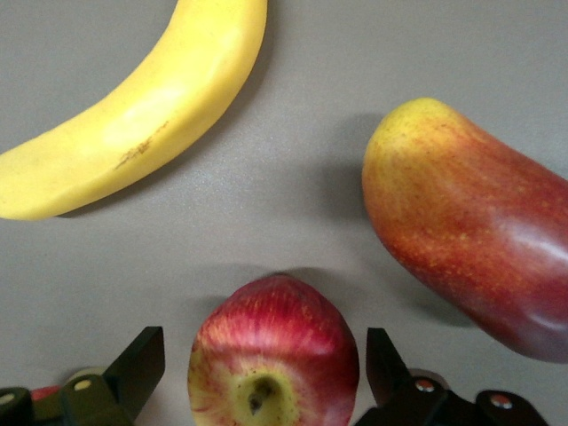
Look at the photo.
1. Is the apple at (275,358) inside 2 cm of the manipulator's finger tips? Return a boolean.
False
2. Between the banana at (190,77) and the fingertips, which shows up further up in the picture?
The banana at (190,77)
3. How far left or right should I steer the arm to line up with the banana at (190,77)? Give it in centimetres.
3.0 cm left
